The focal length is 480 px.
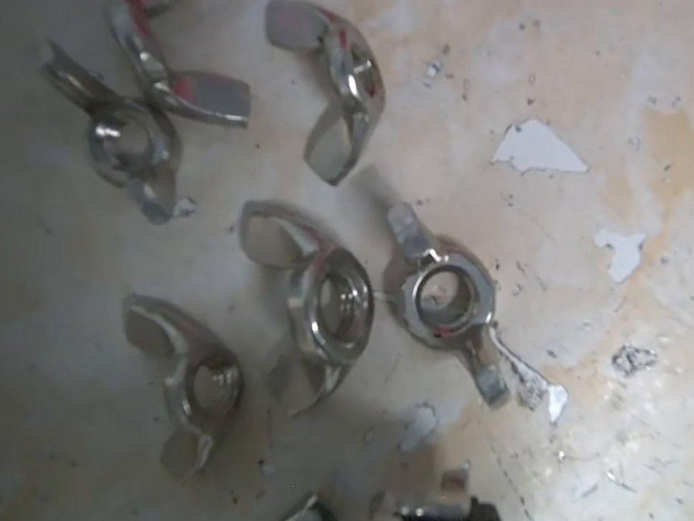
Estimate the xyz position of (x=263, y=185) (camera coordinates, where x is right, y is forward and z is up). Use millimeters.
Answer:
(-16, 107, 14)

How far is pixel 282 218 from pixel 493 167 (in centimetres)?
4.5

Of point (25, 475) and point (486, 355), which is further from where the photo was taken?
point (25, 475)

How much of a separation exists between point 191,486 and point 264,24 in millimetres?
91

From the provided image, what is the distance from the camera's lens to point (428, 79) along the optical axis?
0.331 ft

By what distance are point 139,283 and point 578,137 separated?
0.10m

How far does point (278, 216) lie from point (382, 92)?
3.2cm

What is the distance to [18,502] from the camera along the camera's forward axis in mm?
117

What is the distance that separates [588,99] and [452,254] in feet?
0.15

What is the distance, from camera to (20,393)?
0.380 ft

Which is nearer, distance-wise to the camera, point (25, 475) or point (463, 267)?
point (463, 267)

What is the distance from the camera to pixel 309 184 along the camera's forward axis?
0.10 m

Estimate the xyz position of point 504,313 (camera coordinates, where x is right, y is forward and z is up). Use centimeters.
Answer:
(3.5, 10.1, -1.1)

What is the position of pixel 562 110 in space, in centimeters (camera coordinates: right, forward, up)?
(4.7, 9.7, 3.1)

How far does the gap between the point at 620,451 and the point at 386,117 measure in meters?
0.09

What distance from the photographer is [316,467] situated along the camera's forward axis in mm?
109

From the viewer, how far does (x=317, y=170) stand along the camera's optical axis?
0.10 metres

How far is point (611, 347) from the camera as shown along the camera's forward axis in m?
0.10

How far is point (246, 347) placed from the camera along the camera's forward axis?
10.9 centimetres

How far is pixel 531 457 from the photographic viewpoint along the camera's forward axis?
0.337 ft

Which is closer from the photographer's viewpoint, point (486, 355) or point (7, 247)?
point (486, 355)
